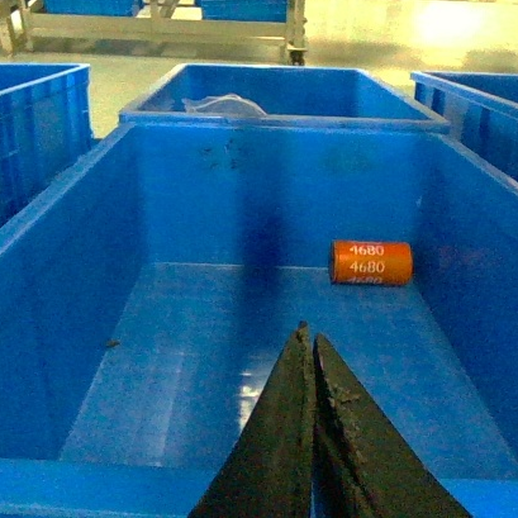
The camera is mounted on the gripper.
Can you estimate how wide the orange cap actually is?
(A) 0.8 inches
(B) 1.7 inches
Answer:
B
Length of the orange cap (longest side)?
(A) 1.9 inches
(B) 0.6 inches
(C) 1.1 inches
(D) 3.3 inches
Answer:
D
